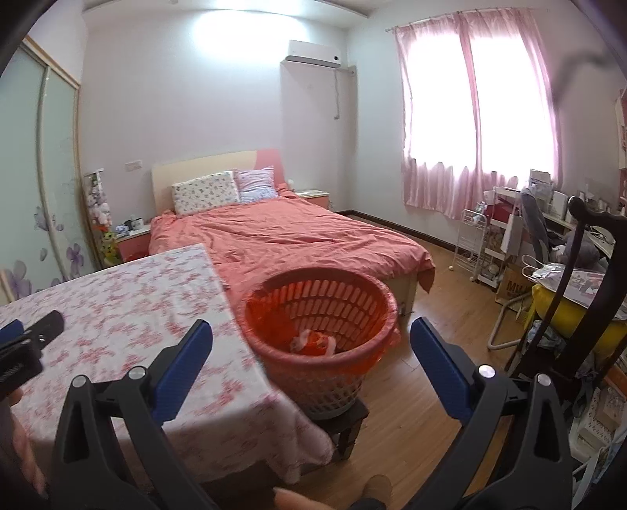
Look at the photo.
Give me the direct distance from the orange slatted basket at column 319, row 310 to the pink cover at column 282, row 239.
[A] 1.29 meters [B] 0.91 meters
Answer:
[B]
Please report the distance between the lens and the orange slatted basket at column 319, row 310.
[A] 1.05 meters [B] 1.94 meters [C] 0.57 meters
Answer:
[C]
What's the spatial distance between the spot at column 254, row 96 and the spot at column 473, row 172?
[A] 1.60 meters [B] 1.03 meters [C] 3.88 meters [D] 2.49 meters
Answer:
[D]
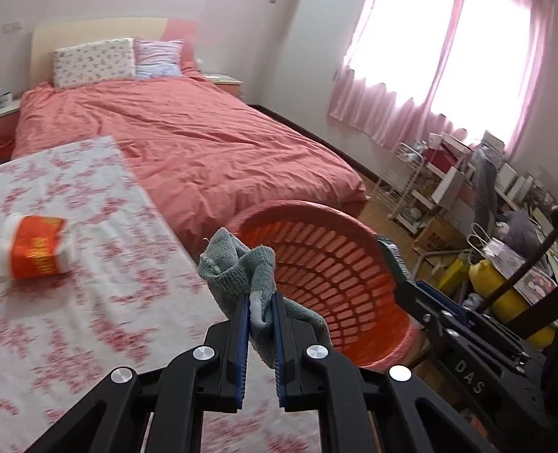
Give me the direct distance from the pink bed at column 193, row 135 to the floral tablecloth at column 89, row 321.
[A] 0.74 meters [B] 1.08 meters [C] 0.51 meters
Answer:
[B]
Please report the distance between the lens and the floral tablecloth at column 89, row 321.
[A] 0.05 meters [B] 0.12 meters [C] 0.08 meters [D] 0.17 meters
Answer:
[D]
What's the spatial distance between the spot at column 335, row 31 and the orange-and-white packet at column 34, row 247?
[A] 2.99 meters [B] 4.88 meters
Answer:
[A]
